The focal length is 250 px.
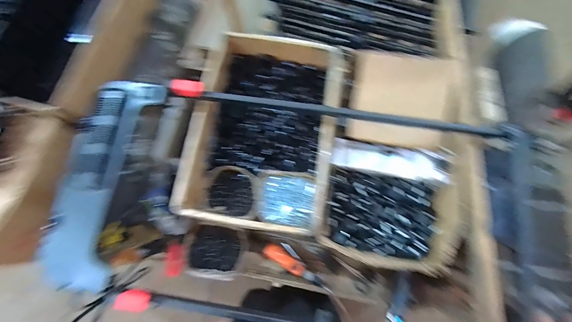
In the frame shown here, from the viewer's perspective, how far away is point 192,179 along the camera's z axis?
679mm

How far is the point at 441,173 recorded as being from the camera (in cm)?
66.9

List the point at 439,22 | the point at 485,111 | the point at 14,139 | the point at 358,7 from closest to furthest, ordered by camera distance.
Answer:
the point at 14,139 < the point at 485,111 < the point at 439,22 < the point at 358,7

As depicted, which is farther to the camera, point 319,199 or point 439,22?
point 439,22

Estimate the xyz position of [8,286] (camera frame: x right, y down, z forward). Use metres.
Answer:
(-1.469, 0.663, 1.313)

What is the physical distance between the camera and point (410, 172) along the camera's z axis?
0.71 metres

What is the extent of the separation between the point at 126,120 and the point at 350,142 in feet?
1.92

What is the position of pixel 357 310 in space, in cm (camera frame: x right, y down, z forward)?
(19.6, 41.1, 68.4)

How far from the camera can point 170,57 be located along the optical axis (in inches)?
29.87

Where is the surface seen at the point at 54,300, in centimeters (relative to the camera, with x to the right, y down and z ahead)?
(-128.6, 77.2, 137.9)

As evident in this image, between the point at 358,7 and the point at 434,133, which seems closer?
the point at 434,133

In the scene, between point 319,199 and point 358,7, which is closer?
point 319,199

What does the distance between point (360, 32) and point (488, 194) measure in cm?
117.7

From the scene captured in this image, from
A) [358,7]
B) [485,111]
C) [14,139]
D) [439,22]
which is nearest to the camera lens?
[14,139]

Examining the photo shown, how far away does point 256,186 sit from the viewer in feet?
2.27

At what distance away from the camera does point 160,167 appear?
69.2 cm

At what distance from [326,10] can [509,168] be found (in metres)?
1.29

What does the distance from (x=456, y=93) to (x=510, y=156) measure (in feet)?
0.66

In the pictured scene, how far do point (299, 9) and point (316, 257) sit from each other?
53.71 inches

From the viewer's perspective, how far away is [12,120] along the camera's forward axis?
0.56 m

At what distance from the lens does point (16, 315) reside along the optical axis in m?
1.32

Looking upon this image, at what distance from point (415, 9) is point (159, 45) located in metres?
1.23

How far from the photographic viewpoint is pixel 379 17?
136.3 cm
